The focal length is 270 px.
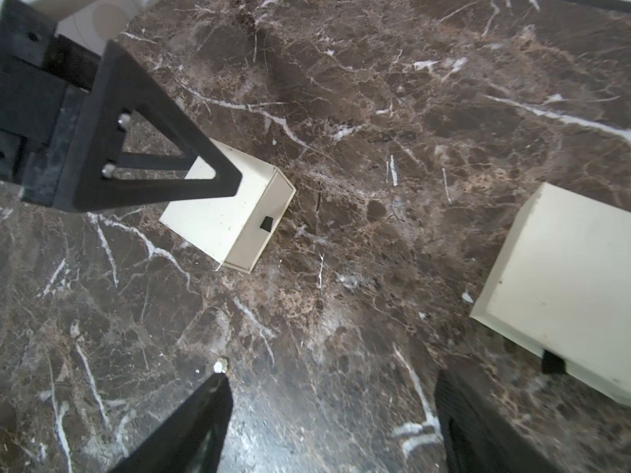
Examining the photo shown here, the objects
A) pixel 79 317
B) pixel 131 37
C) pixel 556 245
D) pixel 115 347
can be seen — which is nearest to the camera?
pixel 556 245

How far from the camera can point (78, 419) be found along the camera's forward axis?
243 mm

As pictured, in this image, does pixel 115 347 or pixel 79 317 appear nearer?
pixel 115 347

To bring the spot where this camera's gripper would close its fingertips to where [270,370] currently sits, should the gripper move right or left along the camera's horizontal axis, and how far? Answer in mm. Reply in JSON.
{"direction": "left", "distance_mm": 40}

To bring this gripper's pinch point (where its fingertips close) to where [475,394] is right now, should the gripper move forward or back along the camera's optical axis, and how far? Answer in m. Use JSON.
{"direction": "back", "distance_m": 0.018}

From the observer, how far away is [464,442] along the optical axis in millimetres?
76

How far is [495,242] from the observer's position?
0.172 meters

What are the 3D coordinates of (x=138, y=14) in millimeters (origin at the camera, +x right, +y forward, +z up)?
(-264, 416, 311)

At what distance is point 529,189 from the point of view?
0.174 meters

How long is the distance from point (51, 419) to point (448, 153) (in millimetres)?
403

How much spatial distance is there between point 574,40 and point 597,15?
0.027 meters

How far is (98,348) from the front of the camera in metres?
0.258

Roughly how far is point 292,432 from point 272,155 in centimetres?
21.1

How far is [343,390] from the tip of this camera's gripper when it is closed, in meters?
0.096

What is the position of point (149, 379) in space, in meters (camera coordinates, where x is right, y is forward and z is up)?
(-0.137, 0.231, -0.111)

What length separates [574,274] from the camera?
0.406ft

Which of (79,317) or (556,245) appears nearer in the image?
(556,245)

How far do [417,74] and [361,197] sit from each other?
0.118 metres

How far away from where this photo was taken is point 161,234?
273 millimetres

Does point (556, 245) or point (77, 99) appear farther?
point (556, 245)

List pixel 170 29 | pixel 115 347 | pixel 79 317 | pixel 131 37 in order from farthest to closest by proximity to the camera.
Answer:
1. pixel 131 37
2. pixel 170 29
3. pixel 79 317
4. pixel 115 347

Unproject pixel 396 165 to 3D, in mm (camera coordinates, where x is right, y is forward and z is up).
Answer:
(67, 212, 54)

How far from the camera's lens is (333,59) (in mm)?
266

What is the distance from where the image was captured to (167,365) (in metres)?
0.229

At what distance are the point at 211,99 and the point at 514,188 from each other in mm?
310

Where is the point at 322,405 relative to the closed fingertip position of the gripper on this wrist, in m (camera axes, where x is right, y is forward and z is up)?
(-0.002, 0.085, -0.057)

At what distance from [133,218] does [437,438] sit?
0.325 meters
